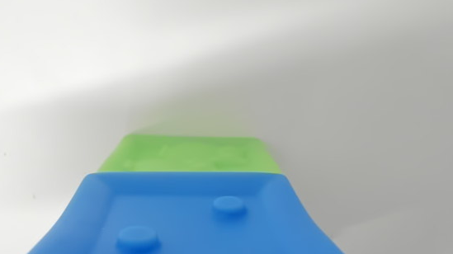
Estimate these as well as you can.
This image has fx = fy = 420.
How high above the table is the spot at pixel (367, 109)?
0.000 metres.

